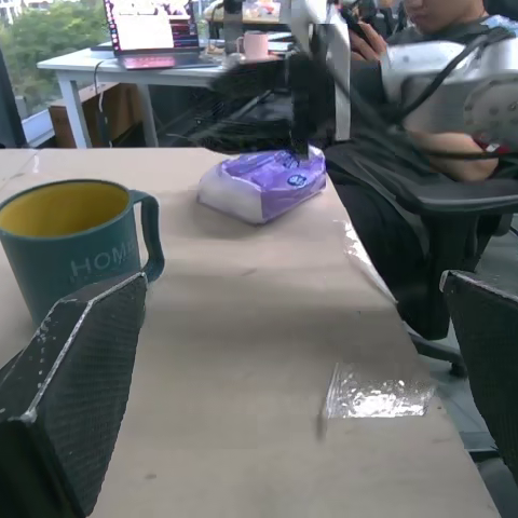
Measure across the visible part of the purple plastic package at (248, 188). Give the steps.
Actual size ≈ 14.3 cm
Endpoints: (197, 194), (325, 180)
Apparent size = √((325 - 197)² + (194 - 180)²) = 129 px
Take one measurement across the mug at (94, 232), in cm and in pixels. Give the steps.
Actual size ≈ 10.2 cm
Endpoints: (11, 265), (157, 209)
Apparent size = √((157 - 11)² + (265 - 209)²) = 156 px
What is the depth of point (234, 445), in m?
0.227
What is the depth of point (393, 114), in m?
0.300
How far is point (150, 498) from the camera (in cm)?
20.3
